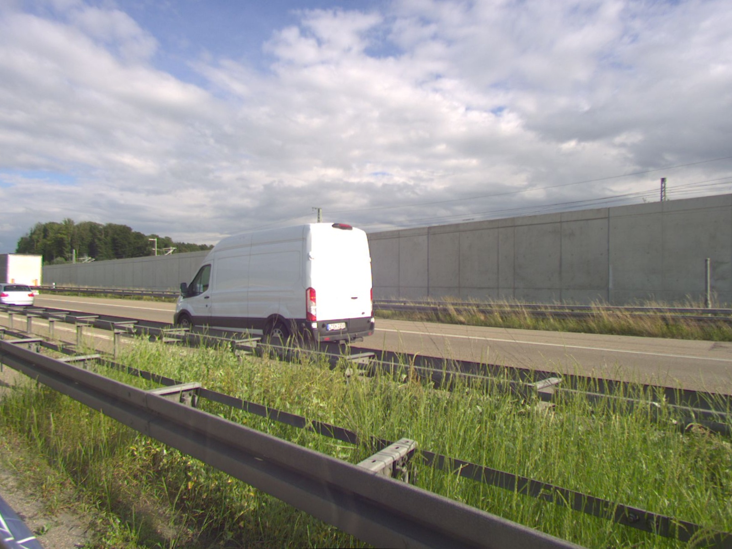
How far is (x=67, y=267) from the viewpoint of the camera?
6332 cm

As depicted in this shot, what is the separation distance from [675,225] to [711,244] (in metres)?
1.50

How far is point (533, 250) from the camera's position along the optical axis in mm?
24299

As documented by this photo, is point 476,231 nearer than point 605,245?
Yes

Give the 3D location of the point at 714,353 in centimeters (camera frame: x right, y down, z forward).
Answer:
(820, 181, 1104)

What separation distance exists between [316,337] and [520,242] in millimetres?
18744

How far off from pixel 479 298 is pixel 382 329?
6.24 ft

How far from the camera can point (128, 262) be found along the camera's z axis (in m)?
53.8

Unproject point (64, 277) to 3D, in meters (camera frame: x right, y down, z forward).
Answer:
(-42.86, 0.35, 63.57)

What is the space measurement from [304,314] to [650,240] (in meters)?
18.7

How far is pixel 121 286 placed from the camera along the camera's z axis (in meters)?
54.7

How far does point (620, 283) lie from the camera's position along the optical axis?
856 inches

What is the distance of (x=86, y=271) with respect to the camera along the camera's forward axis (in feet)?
196

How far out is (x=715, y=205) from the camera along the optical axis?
19554mm

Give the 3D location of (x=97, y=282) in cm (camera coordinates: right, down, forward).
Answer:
(-3506, 97, 5839)

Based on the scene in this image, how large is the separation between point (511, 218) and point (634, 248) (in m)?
6.10

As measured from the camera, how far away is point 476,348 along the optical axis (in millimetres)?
7784

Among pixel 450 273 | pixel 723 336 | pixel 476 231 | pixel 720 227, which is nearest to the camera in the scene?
pixel 450 273

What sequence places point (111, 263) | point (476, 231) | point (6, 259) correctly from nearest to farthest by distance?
point (476, 231), point (6, 259), point (111, 263)

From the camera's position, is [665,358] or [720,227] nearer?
[665,358]

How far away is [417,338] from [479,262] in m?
2.23

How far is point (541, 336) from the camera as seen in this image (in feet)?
49.1

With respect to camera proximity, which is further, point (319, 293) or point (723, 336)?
point (723, 336)
